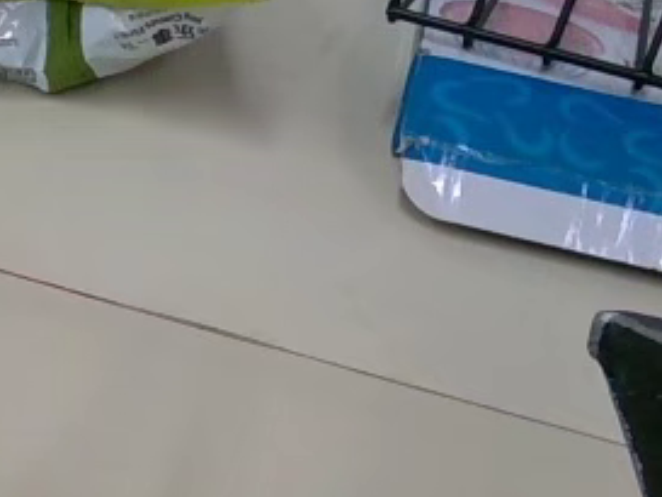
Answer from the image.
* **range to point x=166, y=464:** 8.7 inches
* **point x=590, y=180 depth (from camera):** 13.1 inches
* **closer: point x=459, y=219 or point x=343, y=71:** point x=459, y=219
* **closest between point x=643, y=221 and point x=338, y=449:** point x=338, y=449
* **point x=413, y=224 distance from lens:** 13.5 inches
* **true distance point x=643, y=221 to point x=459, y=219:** 2.3 inches
